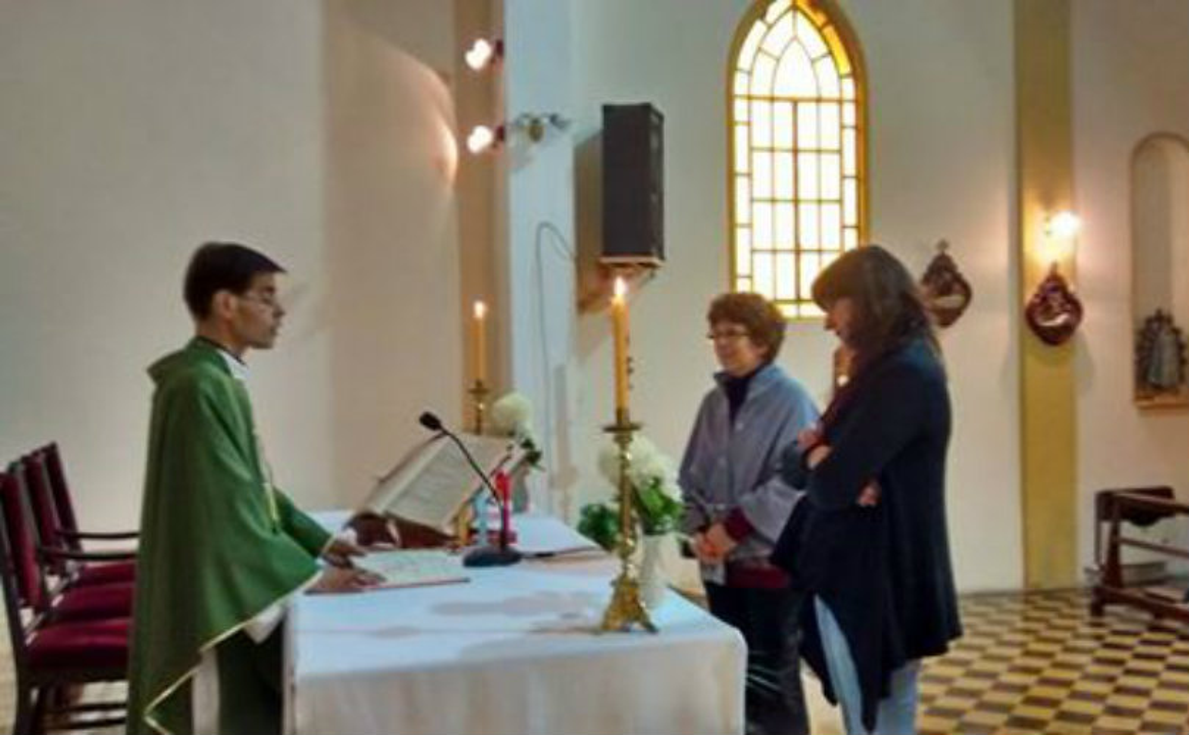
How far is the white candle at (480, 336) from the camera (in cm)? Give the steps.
Endpoints: (480, 299), (480, 382)
Physical span ~ 27.2 cm
Span in pixels = 382 - 299 = 83 px
Focal length ~ 1130 px
Distance from the camera = focal length * physical span / span in pixels = 1130 * 27.2 / 83 = 370.3 cm
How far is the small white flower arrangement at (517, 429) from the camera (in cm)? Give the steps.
Endpoints: (512, 391), (532, 467)
Physical span ~ 22.8 cm
Span in pixels = sqrt((532 - 512)**2 + (467 - 391)**2) = 79 px
Distance from the camera = focal length * physical span / span in pixels = 1130 * 22.8 / 79 = 326.1 cm
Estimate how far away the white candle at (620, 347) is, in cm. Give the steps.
Endpoints: (619, 274), (623, 420)
Physical span ~ 25.4 cm
Span in pixels = sqrt((623 - 619)**2 + (420 - 274)**2) = 146 px
Distance from the camera = focal length * physical span / span in pixels = 1130 * 25.4 / 146 = 196.6 cm
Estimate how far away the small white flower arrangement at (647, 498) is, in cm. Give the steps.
Endpoints: (611, 441), (611, 550)
Physical span ~ 21.1 cm
Span in pixels = 550 - 441 = 109 px
Distance from the camera = focal length * physical span / span in pixels = 1130 * 21.1 / 109 = 218.7 cm
